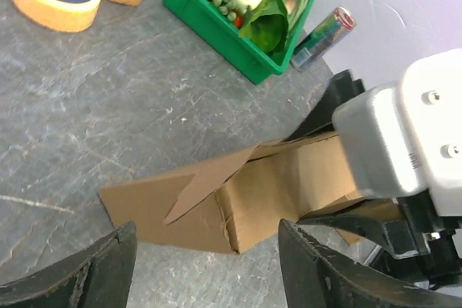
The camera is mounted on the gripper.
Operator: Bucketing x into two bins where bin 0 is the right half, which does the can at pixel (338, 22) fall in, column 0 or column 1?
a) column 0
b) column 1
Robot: a)
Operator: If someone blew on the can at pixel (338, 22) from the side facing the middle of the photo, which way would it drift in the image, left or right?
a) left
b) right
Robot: b)
